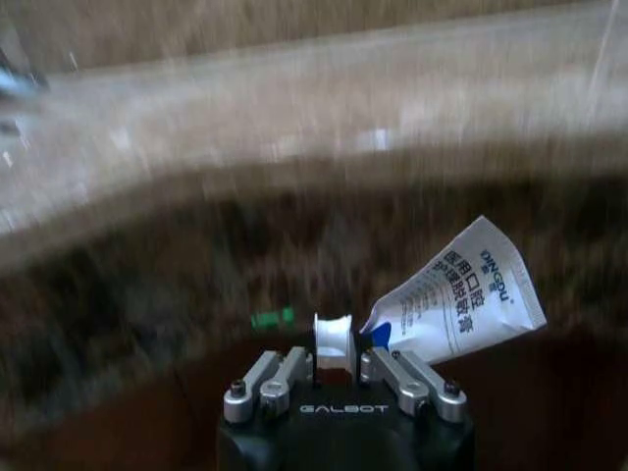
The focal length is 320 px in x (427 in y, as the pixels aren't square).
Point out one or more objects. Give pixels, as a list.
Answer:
- tube (461, 291)

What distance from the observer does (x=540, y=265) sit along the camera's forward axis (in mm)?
322

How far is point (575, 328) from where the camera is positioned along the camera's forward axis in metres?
0.370

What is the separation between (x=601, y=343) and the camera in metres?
0.379

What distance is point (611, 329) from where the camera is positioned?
362mm
